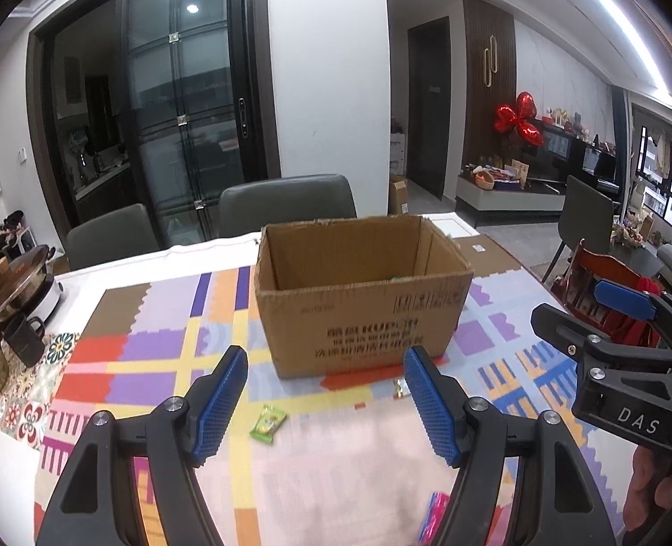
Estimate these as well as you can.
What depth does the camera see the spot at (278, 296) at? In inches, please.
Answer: Estimated at 9.9in.
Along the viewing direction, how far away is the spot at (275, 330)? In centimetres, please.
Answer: The spot at (275, 330) sits about 27.9cm away.
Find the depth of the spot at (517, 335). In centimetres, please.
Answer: Looks like 38.1cm.
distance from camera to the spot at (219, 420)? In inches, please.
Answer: That's 2.8in.
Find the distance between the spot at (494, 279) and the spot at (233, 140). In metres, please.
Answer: roughly 1.384m
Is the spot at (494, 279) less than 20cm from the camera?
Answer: Nope.
